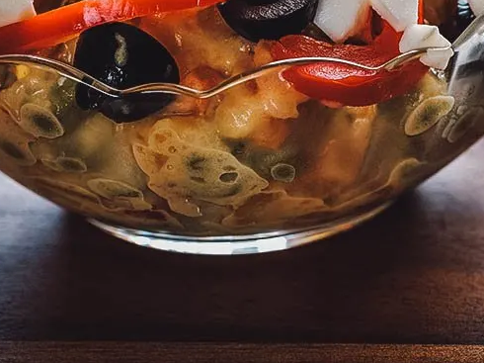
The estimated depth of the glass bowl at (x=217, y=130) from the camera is 39 cm.
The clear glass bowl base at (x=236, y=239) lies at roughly 42 cm from the camera.
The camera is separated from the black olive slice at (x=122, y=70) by 39 cm.
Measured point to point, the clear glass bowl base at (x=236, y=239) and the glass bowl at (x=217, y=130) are 4 cm apart.
